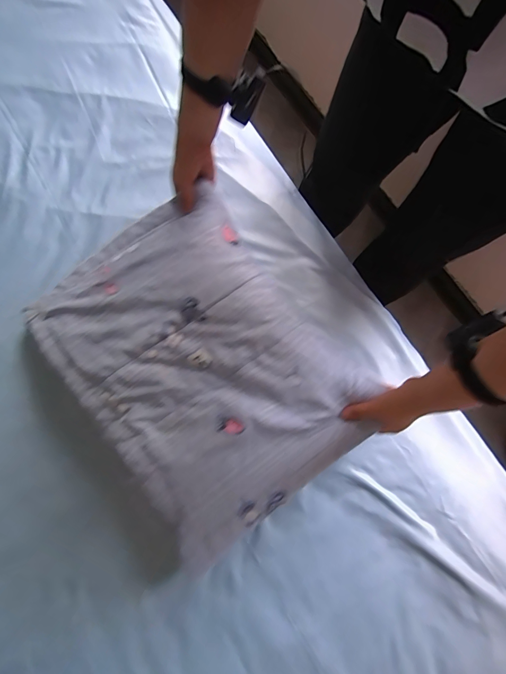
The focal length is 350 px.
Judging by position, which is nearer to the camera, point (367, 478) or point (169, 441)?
point (169, 441)

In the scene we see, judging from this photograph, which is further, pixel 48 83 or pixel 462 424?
pixel 48 83

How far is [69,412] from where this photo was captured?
545 millimetres

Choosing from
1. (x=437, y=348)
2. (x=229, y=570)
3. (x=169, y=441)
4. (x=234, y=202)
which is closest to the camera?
(x=169, y=441)

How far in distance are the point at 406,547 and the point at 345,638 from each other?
6.36 inches

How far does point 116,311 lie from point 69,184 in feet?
1.112

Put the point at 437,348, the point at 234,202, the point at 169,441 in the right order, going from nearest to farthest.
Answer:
the point at 169,441 → the point at 234,202 → the point at 437,348

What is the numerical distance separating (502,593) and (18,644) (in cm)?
73.4

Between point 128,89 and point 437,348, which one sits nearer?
point 128,89

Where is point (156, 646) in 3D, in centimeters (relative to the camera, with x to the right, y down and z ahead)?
(-14.8, 47.2, 53.1)

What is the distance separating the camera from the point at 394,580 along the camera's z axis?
0.543m

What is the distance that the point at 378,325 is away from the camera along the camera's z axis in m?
0.644

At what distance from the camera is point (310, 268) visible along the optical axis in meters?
0.645

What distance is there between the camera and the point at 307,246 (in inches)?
25.90

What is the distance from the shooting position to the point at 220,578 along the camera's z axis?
0.560 m

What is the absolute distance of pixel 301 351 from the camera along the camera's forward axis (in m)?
0.500

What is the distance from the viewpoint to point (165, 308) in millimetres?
515

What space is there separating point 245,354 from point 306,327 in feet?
0.329

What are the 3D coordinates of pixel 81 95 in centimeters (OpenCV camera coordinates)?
(-33.7, -47.7, 68.4)

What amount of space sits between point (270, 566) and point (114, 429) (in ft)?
1.098

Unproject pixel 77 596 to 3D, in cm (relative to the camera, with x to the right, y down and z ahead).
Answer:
(-27.4, 40.5, 54.3)

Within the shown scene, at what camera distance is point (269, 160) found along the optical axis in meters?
0.704

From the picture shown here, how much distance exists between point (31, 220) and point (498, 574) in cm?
101.3
